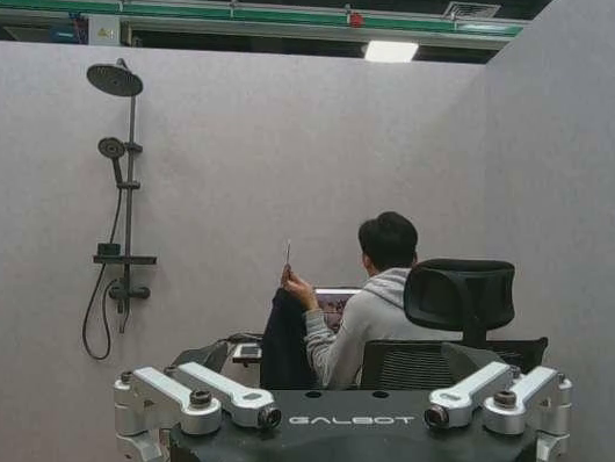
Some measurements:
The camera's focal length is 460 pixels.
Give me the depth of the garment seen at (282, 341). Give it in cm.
It's 144.7 centimetres away.
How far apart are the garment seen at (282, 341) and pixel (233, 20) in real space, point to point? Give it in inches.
139.3 inches or so.
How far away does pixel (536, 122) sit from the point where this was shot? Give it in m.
1.958 metres.
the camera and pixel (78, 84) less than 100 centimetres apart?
no
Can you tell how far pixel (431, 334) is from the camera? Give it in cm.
Close to 128.5 centimetres.
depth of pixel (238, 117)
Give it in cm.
Around 237.3 centimetres.
